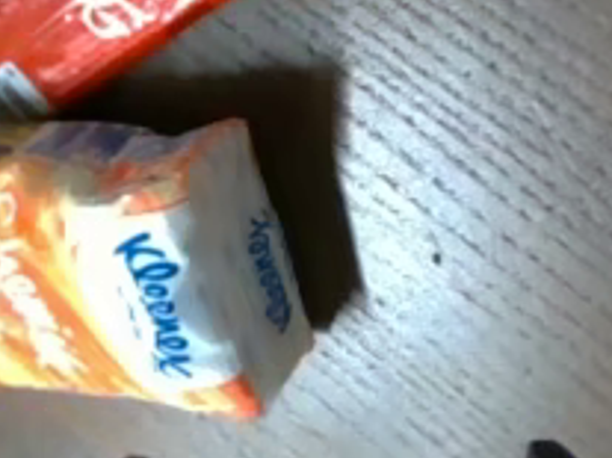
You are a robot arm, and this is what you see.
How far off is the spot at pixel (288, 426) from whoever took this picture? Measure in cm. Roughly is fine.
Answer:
around 21 centimeters
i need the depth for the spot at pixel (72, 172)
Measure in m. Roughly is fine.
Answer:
around 0.16 meters
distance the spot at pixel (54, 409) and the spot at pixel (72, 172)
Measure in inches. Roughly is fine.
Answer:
around 4 inches
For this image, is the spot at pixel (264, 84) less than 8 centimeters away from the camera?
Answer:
no
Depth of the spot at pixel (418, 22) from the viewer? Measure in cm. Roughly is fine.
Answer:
around 16 centimeters
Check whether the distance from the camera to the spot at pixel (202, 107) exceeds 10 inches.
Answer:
no
